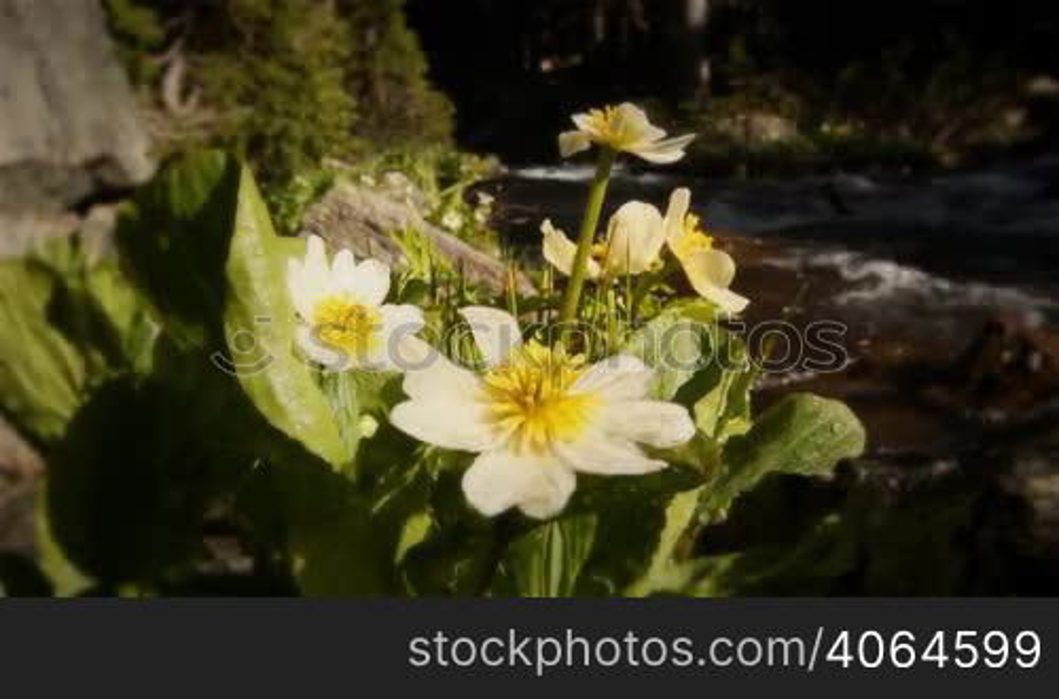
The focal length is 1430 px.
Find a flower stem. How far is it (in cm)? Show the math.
Pixel: (587, 234)
Opposite edges: (564, 323), (608, 149)
Size in the image = sqrt((608 - 564)**2 + (323 - 149)**2) = 179 px
True size ~ 2.7 cm
Distance from the camera = focal length * true size / size in the image = 1430 * 2.7 / 179 = 21.6 cm
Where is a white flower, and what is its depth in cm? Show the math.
Pixel: (536, 418)
Opposite edges: (395, 407), (691, 435)
Size in the image = sqrt((691 - 395)**2 + (435 - 407)**2) = 297 px
True size ~ 4.0 cm
Distance from the camera = focal length * true size / size in the image = 1430 * 4.0 / 297 = 19.3 cm
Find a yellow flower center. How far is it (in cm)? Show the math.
Pixel: (539, 397)
Opposite edges: (505, 363), (575, 437)
Size in the image = sqrt((575 - 505)**2 + (437 - 363)**2) = 102 px
True size ~ 1.4 cm
Distance from the camera = focal length * true size / size in the image = 1430 * 1.4 / 102 = 19.6 cm
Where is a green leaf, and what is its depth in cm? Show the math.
Pixel: (227, 291)
Opposite edges: (164, 172), (333, 464)
Size in the image = sqrt((333 - 164)**2 + (464 - 172)**2) = 337 px
True size ~ 4.7 cm
Distance from the camera = focal length * true size / size in the image = 1430 * 4.7 / 337 = 19.9 cm
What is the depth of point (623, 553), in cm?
22.0
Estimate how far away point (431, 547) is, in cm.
20.9
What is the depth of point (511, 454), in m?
0.188
